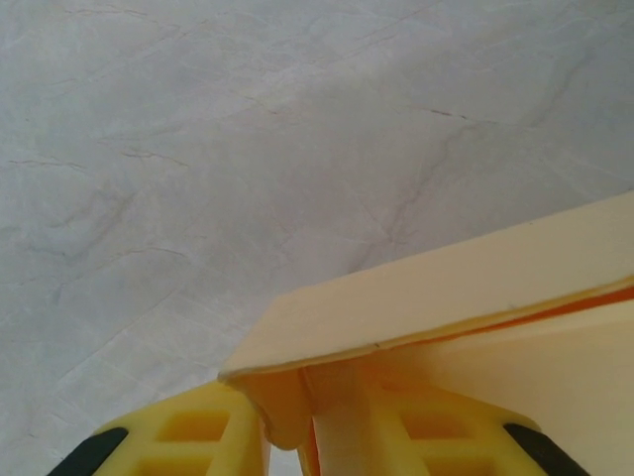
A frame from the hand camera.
- Checking: how far is pixel x=254, y=405 from my camera right now? Report lengths in m. Number only.
= 0.071
- Compute the depth of pixel x=401, y=194 in camera coordinates. Report lengths in m. Number only.
= 0.196
- How far is it from pixel x=113, y=335 over to pixel x=162, y=151? Report lengths in m. Number only.
= 0.118
- Based on this photo, what's the distance between pixel x=154, y=15 and pixel x=401, y=194? Report lengths in m. Number only.
= 0.207
